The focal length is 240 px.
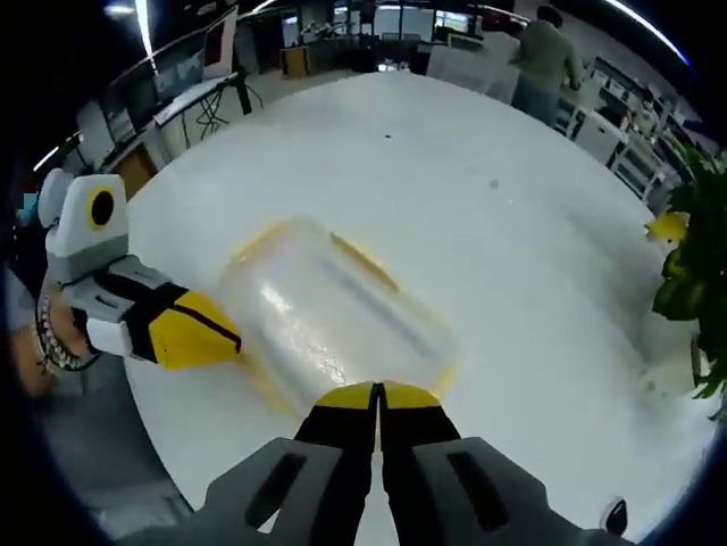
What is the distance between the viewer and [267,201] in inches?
12.22

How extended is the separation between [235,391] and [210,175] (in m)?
0.408

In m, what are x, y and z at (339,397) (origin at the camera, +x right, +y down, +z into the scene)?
(-0.014, 0.048, 0.087)

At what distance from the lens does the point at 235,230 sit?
0.937ft

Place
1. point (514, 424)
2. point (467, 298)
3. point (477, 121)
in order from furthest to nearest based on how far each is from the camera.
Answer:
point (477, 121) > point (467, 298) > point (514, 424)

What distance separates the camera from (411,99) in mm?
530

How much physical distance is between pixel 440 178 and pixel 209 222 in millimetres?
356

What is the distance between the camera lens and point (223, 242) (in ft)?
0.902

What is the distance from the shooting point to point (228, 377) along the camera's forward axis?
0.191 meters

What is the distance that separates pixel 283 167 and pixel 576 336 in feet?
1.605

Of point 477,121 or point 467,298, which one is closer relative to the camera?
point 467,298

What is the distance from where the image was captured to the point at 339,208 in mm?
296

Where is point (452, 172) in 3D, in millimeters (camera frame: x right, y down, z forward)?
(125, -164, 339)

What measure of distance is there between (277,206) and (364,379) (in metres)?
0.248

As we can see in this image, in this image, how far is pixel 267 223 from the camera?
28.8 centimetres

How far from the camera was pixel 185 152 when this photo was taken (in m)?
0.461

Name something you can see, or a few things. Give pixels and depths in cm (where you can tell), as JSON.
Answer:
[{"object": "clear plastic food container", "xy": [335, 319]}, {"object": "yellow latch", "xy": [366, 264], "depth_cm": 25.4}, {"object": "white tabletop", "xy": [511, 262], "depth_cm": 25.4}]

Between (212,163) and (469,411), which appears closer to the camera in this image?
(469,411)
